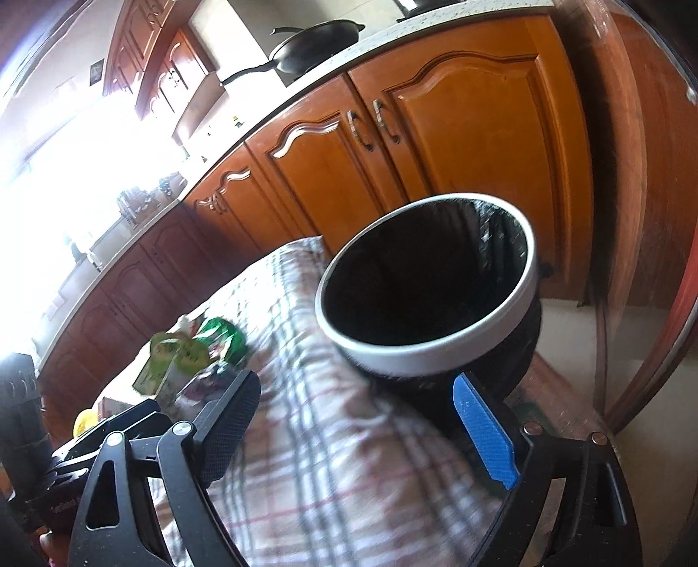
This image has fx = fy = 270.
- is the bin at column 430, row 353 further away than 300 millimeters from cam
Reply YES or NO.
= NO
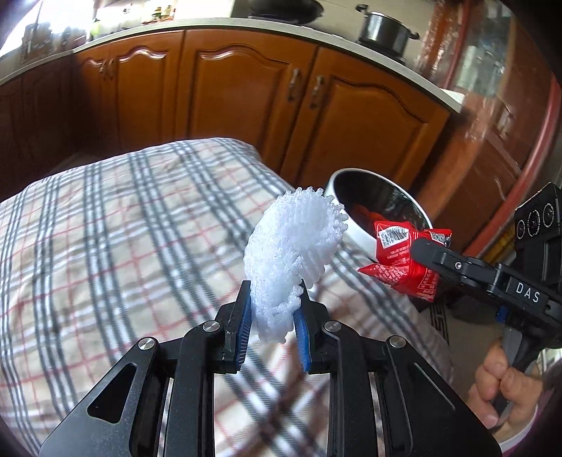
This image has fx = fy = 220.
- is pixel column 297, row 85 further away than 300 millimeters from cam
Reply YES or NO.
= YES
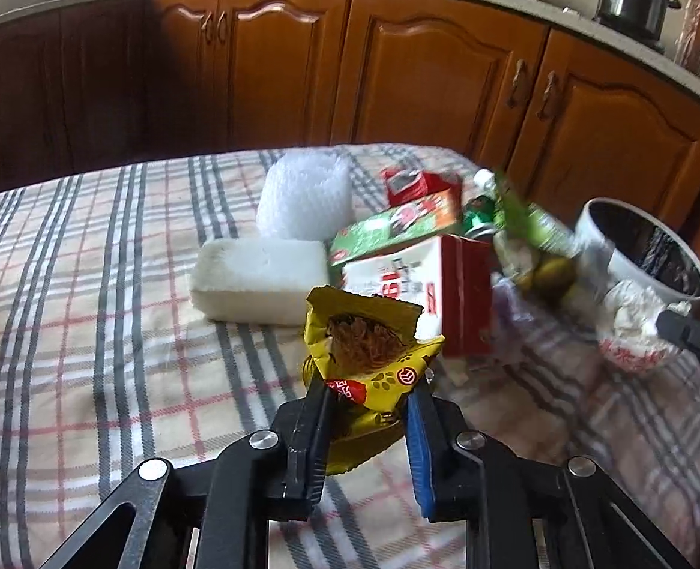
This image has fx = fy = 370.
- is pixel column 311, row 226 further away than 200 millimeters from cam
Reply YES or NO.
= YES
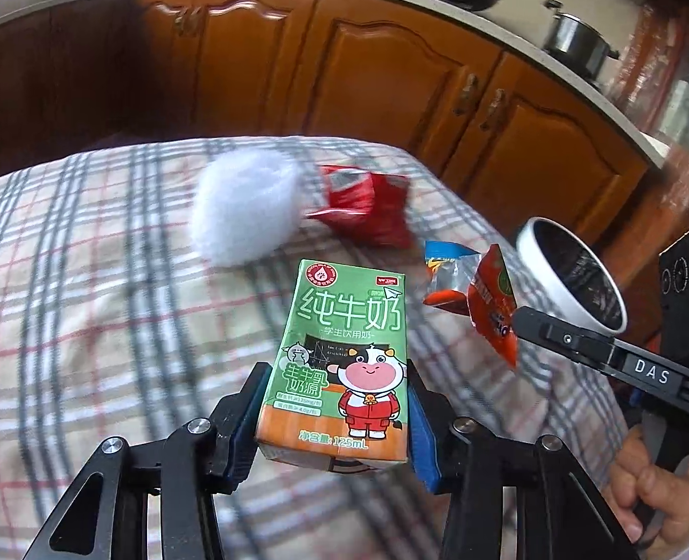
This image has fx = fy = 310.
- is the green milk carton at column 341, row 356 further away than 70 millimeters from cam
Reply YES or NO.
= YES
